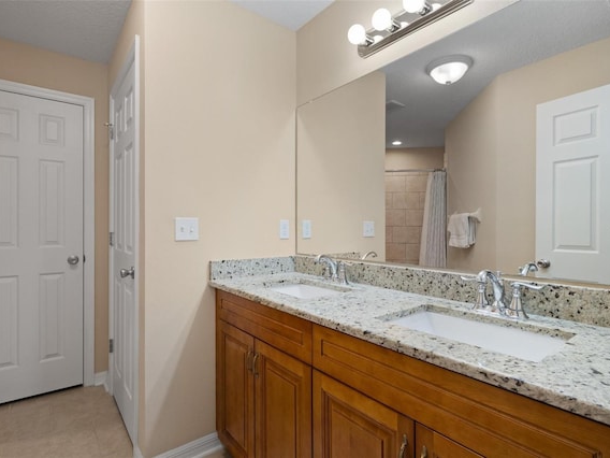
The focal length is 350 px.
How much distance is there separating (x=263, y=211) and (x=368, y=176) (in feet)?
2.12

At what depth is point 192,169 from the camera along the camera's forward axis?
5.85 feet

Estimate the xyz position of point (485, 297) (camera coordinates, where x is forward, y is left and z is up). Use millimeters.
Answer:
(1218, -638, -240)

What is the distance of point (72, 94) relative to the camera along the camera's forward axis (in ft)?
8.19

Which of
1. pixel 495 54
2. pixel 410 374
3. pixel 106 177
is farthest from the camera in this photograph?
pixel 106 177

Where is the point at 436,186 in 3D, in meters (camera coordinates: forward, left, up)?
(1.52, -0.58, 0.19)

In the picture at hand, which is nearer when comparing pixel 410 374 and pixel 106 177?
pixel 410 374

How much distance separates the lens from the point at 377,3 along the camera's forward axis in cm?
171

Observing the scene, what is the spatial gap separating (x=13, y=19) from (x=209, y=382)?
2383mm

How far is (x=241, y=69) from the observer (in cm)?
198

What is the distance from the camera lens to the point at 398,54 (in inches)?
64.3

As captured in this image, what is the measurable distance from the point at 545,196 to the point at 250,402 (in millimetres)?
1394

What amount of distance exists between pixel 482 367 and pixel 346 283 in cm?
106

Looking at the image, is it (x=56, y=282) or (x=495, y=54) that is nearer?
(x=495, y=54)

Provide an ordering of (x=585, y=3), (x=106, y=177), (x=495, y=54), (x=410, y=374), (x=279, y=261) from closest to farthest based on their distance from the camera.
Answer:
(x=410, y=374), (x=585, y=3), (x=495, y=54), (x=279, y=261), (x=106, y=177)

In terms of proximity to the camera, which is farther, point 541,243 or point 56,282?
point 56,282

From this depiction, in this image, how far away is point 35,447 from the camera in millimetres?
1838

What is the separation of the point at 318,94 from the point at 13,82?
202 cm

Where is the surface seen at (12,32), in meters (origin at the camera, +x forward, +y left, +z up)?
(2.19, 1.84, 1.23)

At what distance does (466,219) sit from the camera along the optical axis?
4.58ft

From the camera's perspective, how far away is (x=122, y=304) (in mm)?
2099

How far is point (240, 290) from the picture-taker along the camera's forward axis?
5.17 ft

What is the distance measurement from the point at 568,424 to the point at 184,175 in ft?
5.53
